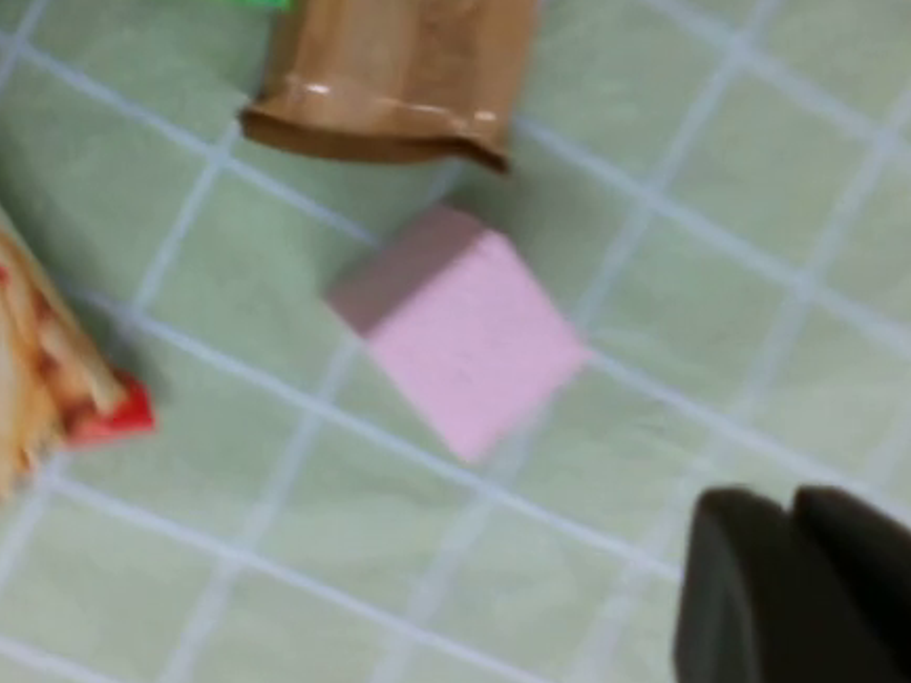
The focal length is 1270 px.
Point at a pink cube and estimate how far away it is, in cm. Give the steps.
Position in the image: (452, 312)
Endpoints: (394, 242), (531, 412)
Apparent span = √((531 − 394)² + (412 − 242)²) = 218 px
True span ≈ 4.9 cm
Distance from the camera = focal length × true span / apparent span = 1270 × 4.9 / 218 = 28.5 cm
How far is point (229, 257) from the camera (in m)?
0.29
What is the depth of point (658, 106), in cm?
30.7
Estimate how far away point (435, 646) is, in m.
0.32
